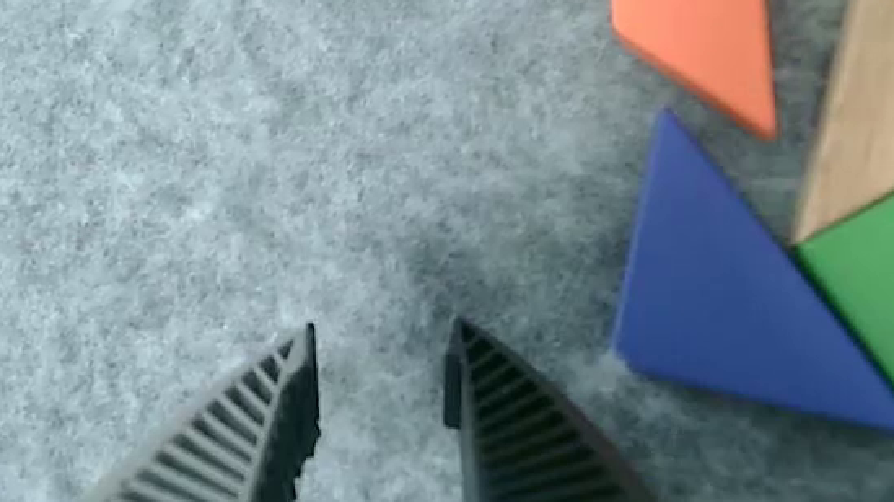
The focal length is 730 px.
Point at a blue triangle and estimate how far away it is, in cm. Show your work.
Location: (722, 315)
Opposite edges: (652, 375), (792, 263)
Span in the image = √((792 - 652)² + (375 - 263)²) = 179 px
Physical span ≈ 2.9 cm
Depth = focal length × physical span / span in the image = 730 × 2.9 / 179 = 11.8 cm
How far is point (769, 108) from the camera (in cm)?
12.5
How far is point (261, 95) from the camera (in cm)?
16.7
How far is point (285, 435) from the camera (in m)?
0.11
